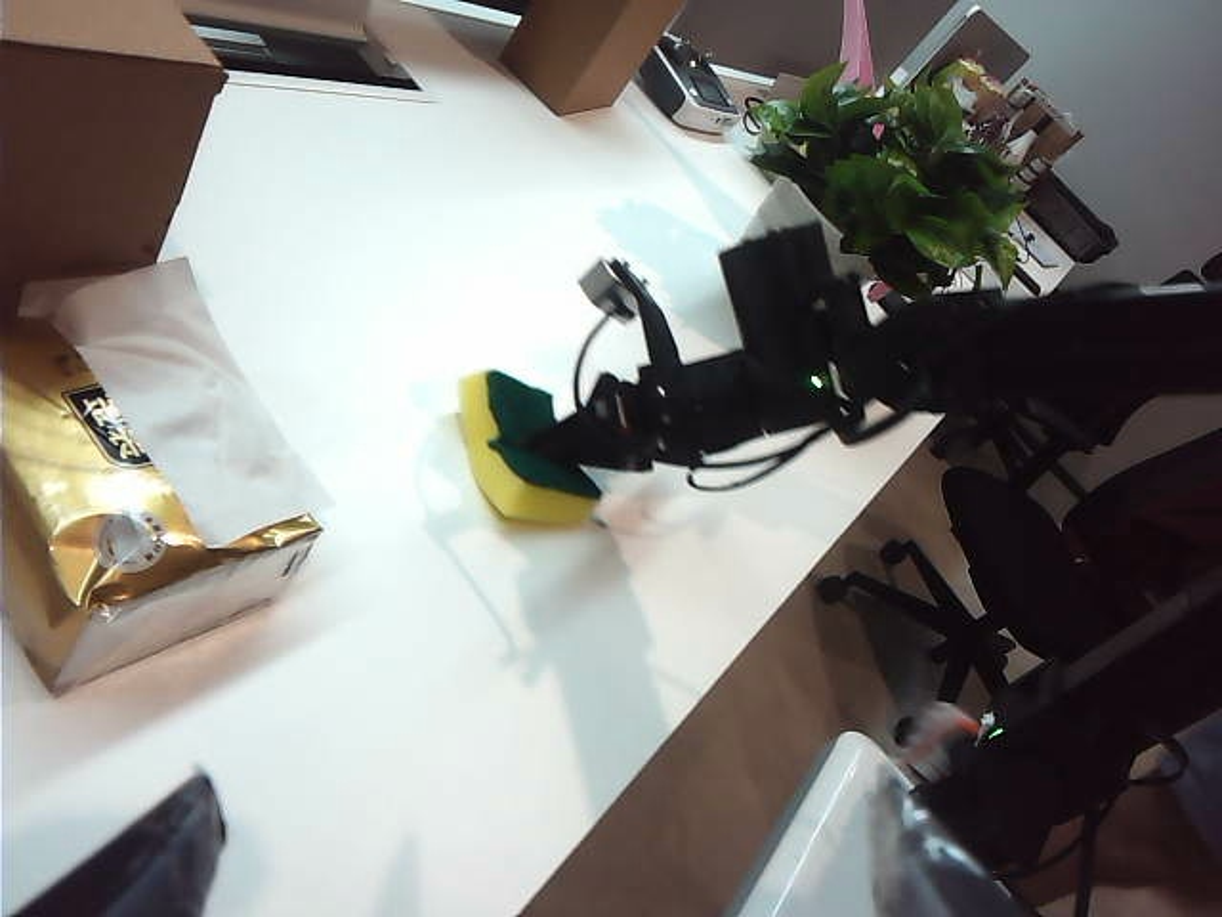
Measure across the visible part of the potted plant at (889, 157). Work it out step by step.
Actual size ~ 28.0 cm
Edge pixels: (811, 77), (1008, 279)
Size in pixels = sqrt((1008 - 811)**2 + (279 - 77)**2) = 282 px
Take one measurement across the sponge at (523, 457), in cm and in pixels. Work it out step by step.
Actual size ~ 10.7 cm
Edge pixels: (479, 373), (558, 524)
Size in pixels = sqrt((558 - 479)**2 + (524 - 373)**2) = 170 px
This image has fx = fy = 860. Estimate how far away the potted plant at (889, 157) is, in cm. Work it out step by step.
Depth = focal length * actual size / size in pixels = 860 * 28.0 / 282 = 85.4 cm
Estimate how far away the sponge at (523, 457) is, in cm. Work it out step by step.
Depth = focal length * actual size / size in pixels = 860 * 10.7 / 170 = 54.1 cm
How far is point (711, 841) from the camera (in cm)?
153.4
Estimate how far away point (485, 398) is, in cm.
53.8
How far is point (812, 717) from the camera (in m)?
1.92
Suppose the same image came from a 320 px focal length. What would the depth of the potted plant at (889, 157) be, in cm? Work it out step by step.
Depth = focal length * actual size / size in pixels = 320 * 28.0 / 282 = 31.8 cm
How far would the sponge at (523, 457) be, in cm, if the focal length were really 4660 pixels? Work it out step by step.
Depth = focal length * actual size / size in pixels = 4660 * 10.7 / 170 = 293.3 cm
